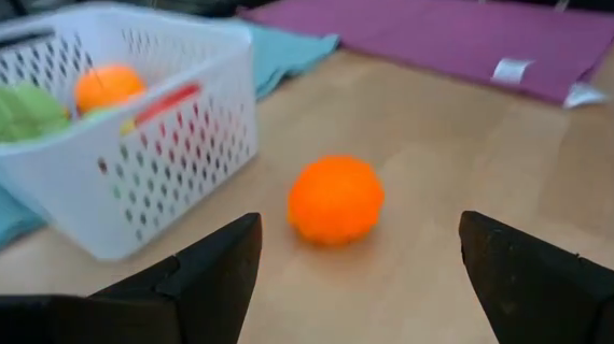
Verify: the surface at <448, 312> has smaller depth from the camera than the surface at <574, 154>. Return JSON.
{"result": true}
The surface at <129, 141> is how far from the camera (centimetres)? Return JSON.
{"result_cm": 16.2}
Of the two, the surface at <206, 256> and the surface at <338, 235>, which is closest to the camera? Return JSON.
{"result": "surface at <206, 256>"}
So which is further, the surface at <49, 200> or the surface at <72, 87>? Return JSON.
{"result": "surface at <72, 87>"}
